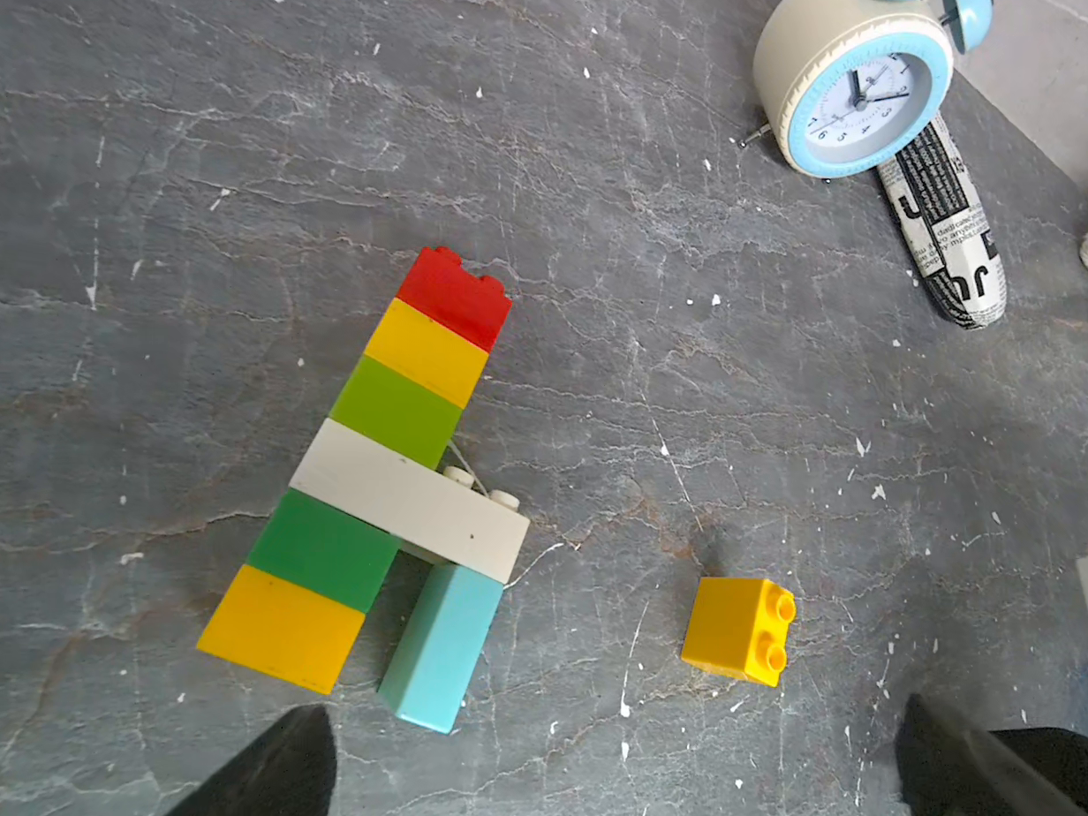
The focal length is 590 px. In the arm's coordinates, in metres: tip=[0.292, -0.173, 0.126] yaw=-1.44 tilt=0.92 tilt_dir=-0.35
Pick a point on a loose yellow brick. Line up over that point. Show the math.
Loose yellow brick: pixel (735, 630)
Spot straight below the gripper: (463, 691)
Offset right in the picture ≈ 0.099 m
Offset up in the picture ≈ 0.013 m
Picture right, in the arm's axes = (cos(yaw), sin(yaw)) = (cos(-1.44), sin(-1.44)) = (0.130, -0.991)
Picture up, in the arm's axes = (-sin(yaw), cos(yaw)) = (0.991, 0.130)
Move = offset right · picture right + offset up · picture up = 0.099 · (0.130, -0.991) + 0.013 · (0.991, 0.130) = (0.026, -0.096) m
Goal = tip + move = (0.292, -0.173) + (0.026, -0.096) = (0.318, -0.269) m
Distance to move = √(0.026² + (-0.096)²) = 0.099 m
Lined up to begin with (within 0.02 m)? 0.099 ≥ 0.02, so no
